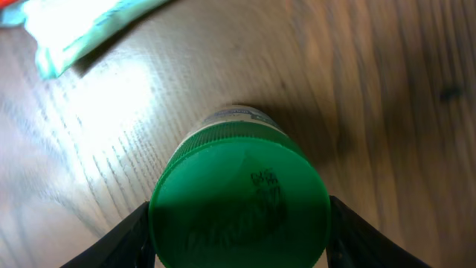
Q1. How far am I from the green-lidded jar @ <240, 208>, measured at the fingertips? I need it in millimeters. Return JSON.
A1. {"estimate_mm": 15}

